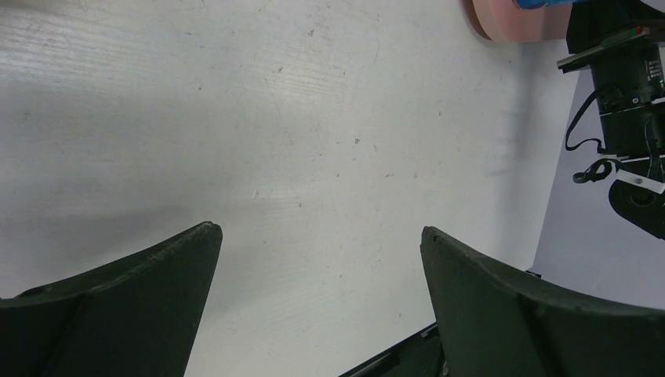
In terms of distance to the camera, which is greater: point column 215, row 302 or point column 334, row 180?
Point column 334, row 180.
What depth does the camera see point column 151, row 254 at?
4.0 inches.
Please identify which of point column 49, row 96 and point column 253, row 120 is nearest the camera.
Point column 49, row 96.
